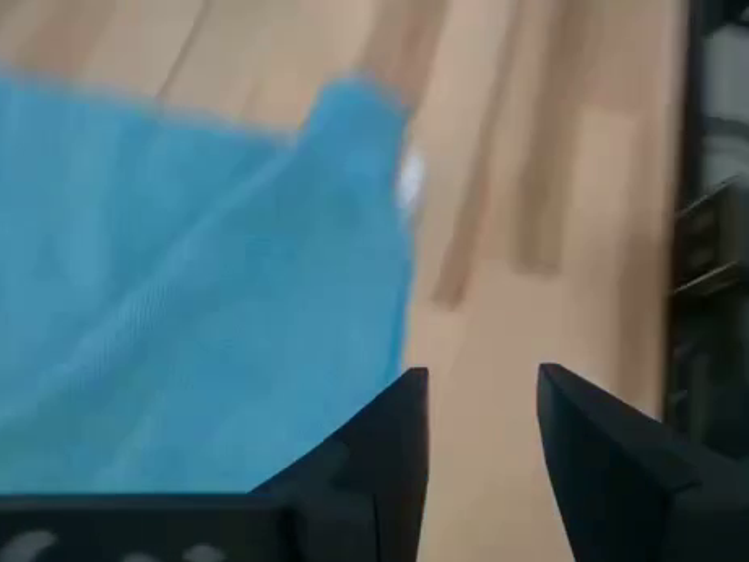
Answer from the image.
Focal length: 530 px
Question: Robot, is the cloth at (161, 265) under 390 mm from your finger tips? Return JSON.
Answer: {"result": true}

